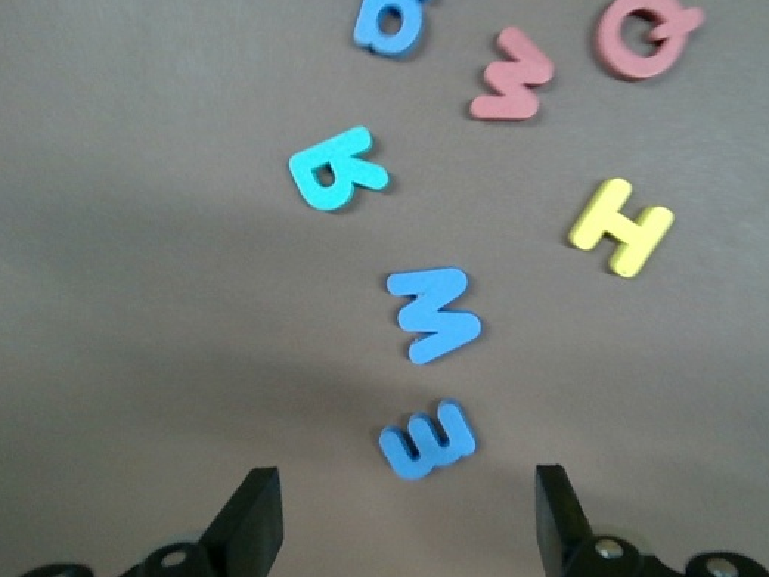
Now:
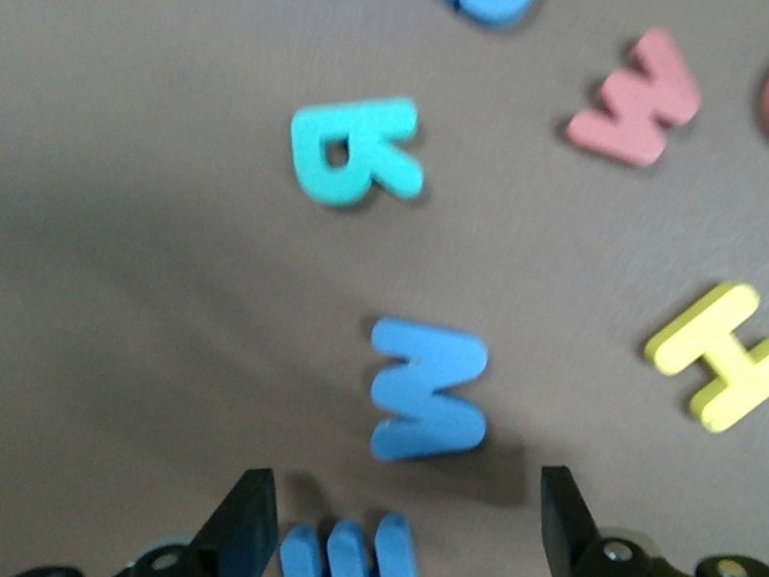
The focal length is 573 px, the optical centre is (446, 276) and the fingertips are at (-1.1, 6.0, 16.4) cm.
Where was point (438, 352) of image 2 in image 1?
[434, 284]
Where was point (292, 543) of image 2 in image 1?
[386, 435]
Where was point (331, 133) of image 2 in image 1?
[317, 165]
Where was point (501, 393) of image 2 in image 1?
[483, 297]
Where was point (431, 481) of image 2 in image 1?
[458, 367]
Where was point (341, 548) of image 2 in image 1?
[417, 428]
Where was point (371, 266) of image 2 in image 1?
[371, 241]
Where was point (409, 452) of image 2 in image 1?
[437, 353]
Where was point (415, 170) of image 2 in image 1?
[380, 169]
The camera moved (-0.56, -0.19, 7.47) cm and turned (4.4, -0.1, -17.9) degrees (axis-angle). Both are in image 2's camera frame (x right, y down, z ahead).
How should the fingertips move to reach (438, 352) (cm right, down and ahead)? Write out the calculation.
Match in image 1: (434, 284)
Lens distortion: small
Without the rotation = (434, 284) rotated by (-4.4, 0.1, 17.9) degrees = (426, 323)
Shift in y = 323 − 352 = -29 px
Pixels from centre = 323 − 276 = 47 px
Depth = (focal length × move down − pixels from centre × move ahead) ÷ shift = (573 × (-0.19) − 47 × 7.47) ÷ (-29) = (-108.87 − 351.09) ÷ (-29) = -459.96 ÷ (-29) = 15.9 cm
Right of the camera = (x − centre x) × depth ÷ focal length = (438 − 446) × 15.9 ÷ 573 = -0.2 cm
Down from the camera = (y − centre y) × depth ÷ focal length = (352 − 276) × 15.9 ÷ 573 = 2.1 cm
Offset = (right, down, depth) − fingertips = (-0.2, 2.1, 15.9) − (-1.1, 6.0, 16.4) = (0.9, -3.9, -0.5) cm
Between the fingers? no
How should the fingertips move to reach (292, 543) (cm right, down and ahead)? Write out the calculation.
Match in image 1: (386, 435)
Lens distortion: small
Without the rotation = (386, 435) rotated by (-4.4, 0.1, 17.9) degrees = (332, 456)
Shift in y = 456 − 543 = -87 px
Pixels from centre = 456 − 276 = 180 px
Depth = (focal length × move down − pixels from centre × move ahead) ÷ shift = (573 × (-0.19) − 180 × 7.47) ÷ (-87) = (-108.87 − 1344.6) ÷ (-87) = -1453.47 ÷ (-87) = 16.7 cm
Right of the camera = (x − centre x) × depth ÷ focal length = (292 − 446) × 16.7 ÷ 573 = -4.5 cm
Down from the camera = (y − centre y) × depth ÷ focal length = (543 − 276) × 16.7 ÷ 573 = 7.8 cm
Offset = (right, down, depth) − fingertips = (-4.5, 7.8, 16.7) − (-1.1, 6.0, 16.4) = (-3.4, 1.8, 0.3) cm
Between the fingers? no
